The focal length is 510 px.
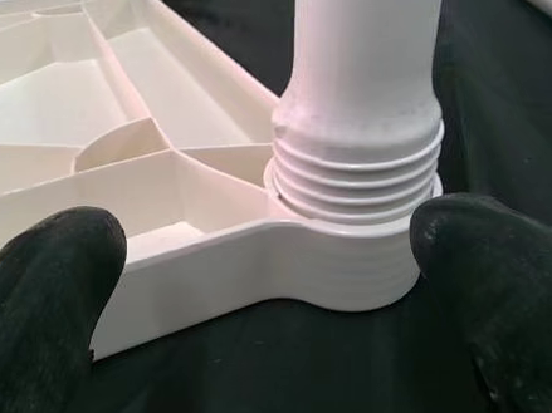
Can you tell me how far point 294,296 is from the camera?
0.573 feet

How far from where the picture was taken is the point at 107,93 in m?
0.312

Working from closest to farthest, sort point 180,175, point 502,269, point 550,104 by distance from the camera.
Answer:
1. point 502,269
2. point 180,175
3. point 550,104

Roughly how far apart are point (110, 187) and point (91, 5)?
245mm

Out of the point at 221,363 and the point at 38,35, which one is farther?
the point at 38,35

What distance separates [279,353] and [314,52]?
3.60 inches

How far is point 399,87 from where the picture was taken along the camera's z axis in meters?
0.134

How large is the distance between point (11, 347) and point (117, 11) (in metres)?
0.374

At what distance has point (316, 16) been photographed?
0.128 metres

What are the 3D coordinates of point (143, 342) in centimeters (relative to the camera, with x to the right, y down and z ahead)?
(-4.2, 4.3, 16.1)

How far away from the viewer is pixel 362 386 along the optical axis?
0.501 ft

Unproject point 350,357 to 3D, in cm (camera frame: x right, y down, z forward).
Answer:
(2.2, 4.6, 16.1)

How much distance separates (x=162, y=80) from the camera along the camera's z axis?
329 mm

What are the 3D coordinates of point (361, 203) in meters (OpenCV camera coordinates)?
(0.024, -0.001, 0.145)

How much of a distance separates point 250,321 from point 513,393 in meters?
0.104

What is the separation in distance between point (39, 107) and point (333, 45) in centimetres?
23.7

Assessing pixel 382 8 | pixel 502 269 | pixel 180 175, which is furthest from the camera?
pixel 180 175

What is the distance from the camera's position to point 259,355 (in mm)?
161

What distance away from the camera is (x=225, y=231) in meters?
0.149

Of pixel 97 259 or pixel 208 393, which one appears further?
pixel 208 393

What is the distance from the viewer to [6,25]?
1.130 ft

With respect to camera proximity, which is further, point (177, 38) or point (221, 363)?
point (177, 38)

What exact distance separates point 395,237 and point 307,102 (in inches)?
1.82
